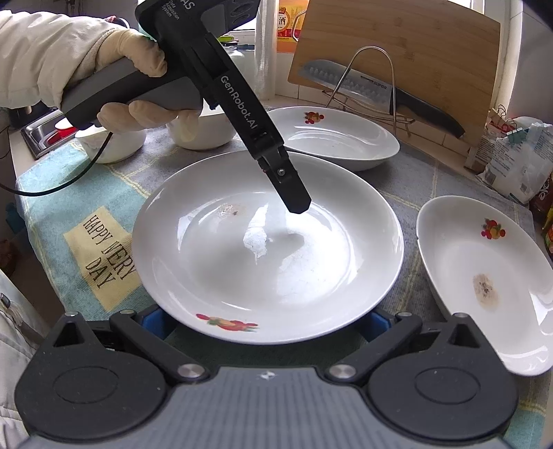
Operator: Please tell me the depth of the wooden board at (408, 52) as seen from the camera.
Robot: 289 millimetres
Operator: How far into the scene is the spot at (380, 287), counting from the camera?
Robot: 115 millimetres
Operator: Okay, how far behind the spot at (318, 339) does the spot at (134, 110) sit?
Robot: 21 millimetres
